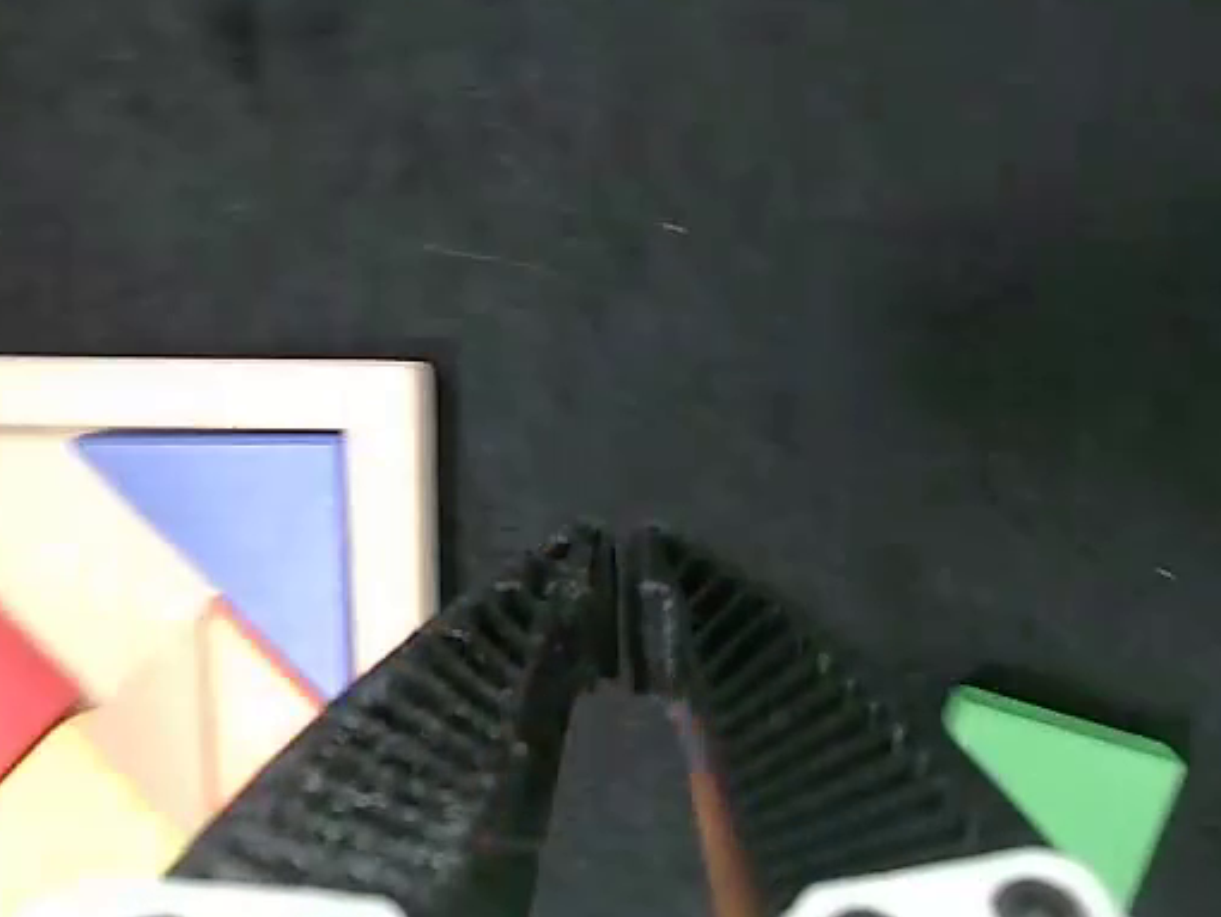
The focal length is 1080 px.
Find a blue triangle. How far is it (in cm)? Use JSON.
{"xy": [247, 501], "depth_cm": 17.9}
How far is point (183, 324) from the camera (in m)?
0.183
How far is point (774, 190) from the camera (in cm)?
17.1
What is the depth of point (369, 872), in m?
0.081
